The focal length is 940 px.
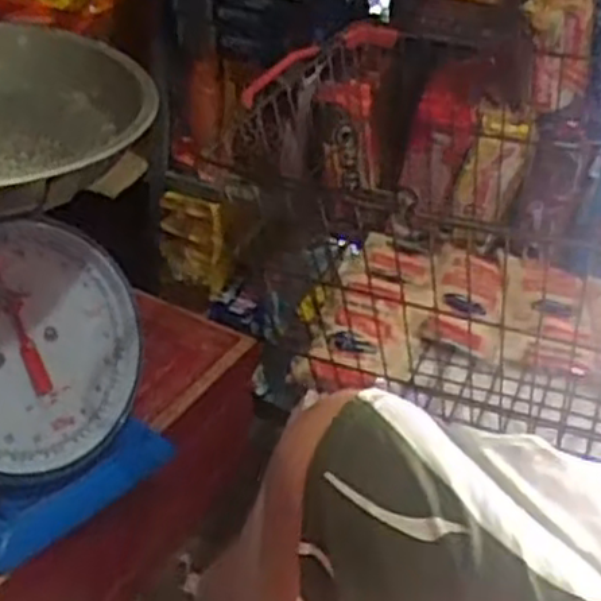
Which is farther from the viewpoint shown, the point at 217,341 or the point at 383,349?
the point at 217,341

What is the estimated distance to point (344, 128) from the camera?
2.983 ft

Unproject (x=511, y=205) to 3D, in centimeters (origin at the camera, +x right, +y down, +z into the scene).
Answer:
(20.8, -9.4, 92.2)

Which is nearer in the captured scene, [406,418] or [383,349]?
[406,418]

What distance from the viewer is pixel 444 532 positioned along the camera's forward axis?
17.96 inches

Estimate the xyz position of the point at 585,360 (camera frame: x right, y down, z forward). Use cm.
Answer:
(22.7, 4.7, 75.5)

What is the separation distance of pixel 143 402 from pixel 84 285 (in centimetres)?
16.4

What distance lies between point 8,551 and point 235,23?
20.15 inches

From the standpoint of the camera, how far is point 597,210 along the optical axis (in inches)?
35.69

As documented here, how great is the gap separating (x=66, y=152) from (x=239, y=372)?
0.345 metres

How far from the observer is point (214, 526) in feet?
3.349

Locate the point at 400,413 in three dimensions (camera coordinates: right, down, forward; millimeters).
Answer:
(53, 59, 505)

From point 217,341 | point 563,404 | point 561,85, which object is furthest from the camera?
point 217,341

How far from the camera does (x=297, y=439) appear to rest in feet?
1.743

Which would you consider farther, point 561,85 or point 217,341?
point 217,341

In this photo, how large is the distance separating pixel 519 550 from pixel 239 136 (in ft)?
2.141

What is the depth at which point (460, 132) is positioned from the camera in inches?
34.77

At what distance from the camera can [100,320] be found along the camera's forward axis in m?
0.834

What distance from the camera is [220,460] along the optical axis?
100.3 cm

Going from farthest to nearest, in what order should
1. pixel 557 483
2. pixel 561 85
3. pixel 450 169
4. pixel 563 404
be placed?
pixel 450 169 → pixel 561 85 → pixel 563 404 → pixel 557 483

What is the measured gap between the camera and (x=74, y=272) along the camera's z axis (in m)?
0.812

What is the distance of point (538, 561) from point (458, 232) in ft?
1.728

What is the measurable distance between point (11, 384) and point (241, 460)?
32.1cm
